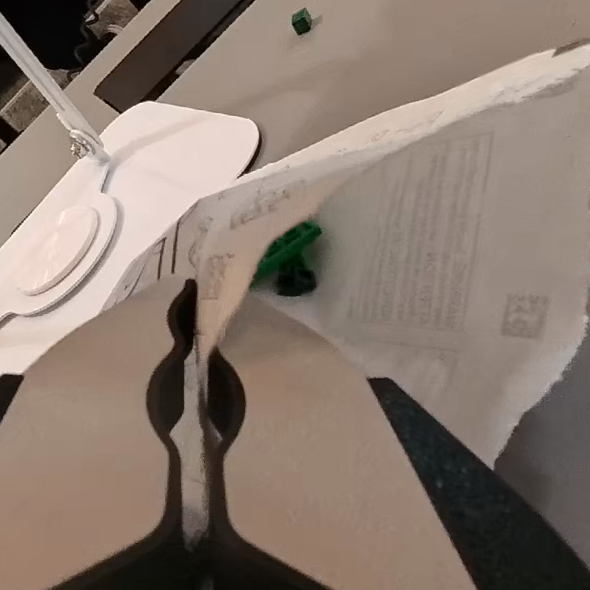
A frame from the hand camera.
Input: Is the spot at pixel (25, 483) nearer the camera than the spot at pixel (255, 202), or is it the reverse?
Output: Of the spot at pixel (25, 483) and the spot at pixel (255, 202), the one in front from the camera's view is the spot at pixel (25, 483).
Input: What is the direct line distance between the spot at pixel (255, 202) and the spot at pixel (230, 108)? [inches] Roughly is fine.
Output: From the spot at pixel (255, 202) to the spot at pixel (230, 108) it is 9 inches.
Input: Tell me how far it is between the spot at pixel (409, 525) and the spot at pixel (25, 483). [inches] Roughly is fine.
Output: The real-world distance between the spot at pixel (409, 525) and the spot at pixel (25, 483) is approximately 2 inches.
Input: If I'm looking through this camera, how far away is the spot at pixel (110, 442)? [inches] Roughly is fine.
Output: The camera sees the spot at pixel (110, 442) at a depth of 3 inches.
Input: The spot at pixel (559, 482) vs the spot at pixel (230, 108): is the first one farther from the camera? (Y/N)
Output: N
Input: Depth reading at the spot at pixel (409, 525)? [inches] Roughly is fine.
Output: From the viewpoint of this photo, the spot at pixel (409, 525) is 3 inches away.
